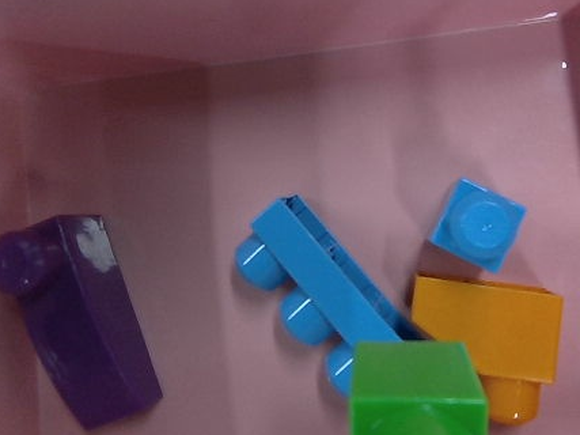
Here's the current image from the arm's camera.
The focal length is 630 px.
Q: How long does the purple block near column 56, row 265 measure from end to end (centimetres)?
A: 9.5 cm.
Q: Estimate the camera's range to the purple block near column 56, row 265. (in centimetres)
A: 26.8 cm.
